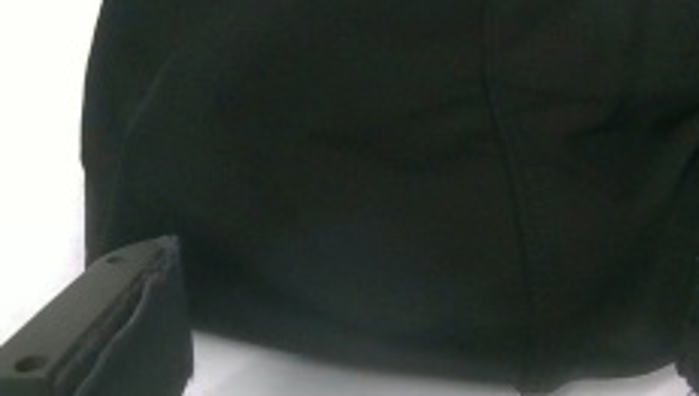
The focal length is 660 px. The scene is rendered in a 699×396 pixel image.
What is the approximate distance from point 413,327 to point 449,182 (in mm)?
40

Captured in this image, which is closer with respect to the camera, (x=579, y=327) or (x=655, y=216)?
(x=579, y=327)

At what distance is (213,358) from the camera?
0.417 ft

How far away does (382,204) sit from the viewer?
0.459ft

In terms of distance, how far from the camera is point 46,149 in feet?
0.51

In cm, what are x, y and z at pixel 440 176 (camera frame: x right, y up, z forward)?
(2.1, 0.5, 14.8)

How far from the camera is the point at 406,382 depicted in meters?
0.12

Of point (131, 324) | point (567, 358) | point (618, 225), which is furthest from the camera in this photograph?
point (618, 225)

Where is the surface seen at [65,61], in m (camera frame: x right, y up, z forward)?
(-0.072, 0.034, 0.170)

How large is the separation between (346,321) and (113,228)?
0.05 m

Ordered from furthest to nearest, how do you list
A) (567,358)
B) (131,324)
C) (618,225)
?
(618,225), (567,358), (131,324)

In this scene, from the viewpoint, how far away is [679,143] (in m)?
0.17

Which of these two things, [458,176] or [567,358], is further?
[458,176]

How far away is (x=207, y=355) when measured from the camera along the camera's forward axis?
128 millimetres

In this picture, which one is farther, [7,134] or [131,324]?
[7,134]

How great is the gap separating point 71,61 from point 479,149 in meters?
0.10

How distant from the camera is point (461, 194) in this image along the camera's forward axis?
0.14 metres

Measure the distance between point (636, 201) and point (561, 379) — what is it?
5.3 cm

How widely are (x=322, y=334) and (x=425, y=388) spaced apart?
0.02 m

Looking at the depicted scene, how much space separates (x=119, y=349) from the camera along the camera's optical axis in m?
0.07

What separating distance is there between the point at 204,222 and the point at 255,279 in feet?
0.05

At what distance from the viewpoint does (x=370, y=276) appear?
126 millimetres

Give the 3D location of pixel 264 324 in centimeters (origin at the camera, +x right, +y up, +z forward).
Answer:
(-1.6, -2.4, 12.2)
